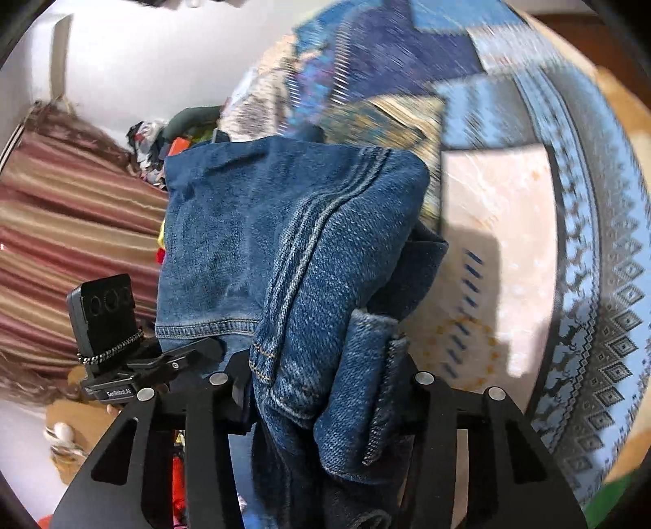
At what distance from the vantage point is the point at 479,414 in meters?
0.059

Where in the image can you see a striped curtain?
[61, 228]

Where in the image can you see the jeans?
(293, 228)

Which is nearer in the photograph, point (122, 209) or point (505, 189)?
point (505, 189)

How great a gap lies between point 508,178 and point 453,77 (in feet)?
0.333

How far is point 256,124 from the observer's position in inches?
18.23

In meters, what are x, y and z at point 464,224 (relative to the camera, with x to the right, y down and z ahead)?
(0.090, -0.028, 0.133)

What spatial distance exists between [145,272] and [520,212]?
1927 mm

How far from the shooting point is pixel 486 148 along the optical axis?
12.2 cm

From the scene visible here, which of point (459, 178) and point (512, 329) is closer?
point (512, 329)

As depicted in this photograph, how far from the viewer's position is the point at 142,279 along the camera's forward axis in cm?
146.7

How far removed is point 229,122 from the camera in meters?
0.489

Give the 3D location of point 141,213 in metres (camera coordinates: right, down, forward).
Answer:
(-1.308, -0.414, 1.504)

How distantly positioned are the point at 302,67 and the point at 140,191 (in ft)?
5.605

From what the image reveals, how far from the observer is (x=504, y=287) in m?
0.109

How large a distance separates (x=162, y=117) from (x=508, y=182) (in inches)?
75.77

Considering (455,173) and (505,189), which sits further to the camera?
(455,173)

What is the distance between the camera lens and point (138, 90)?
1.079 meters

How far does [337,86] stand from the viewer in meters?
0.267
